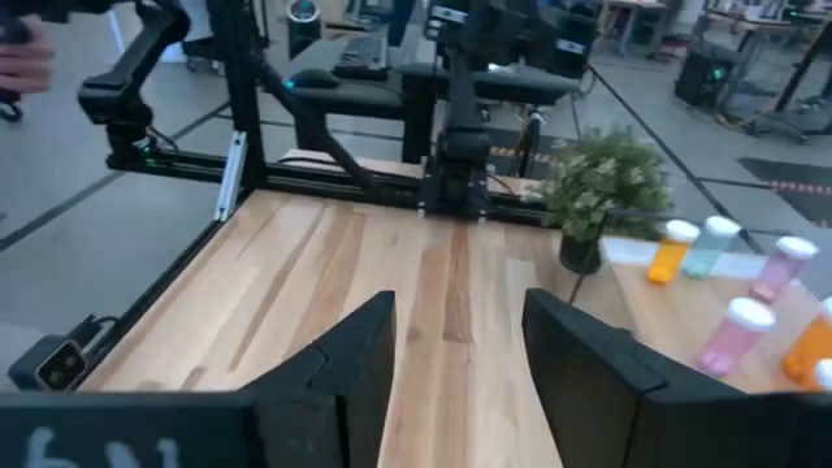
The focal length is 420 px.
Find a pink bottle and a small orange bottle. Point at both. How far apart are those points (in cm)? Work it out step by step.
Pink bottle: at (749, 319), depth ≈ 29.2 cm
Small orange bottle: at (680, 232), depth ≈ 38.0 cm
Difference in the image plane ≈ 6.2 cm
Depth difference = 38.0 - 29.2 = 8.8 cm
Straight-line distance = √(difference in the image plane² + depth difference²) = √(6.2² + 8.8²) = 10.8 cm
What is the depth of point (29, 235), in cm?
184.8
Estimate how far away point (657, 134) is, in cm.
375.5
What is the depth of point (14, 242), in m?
1.800
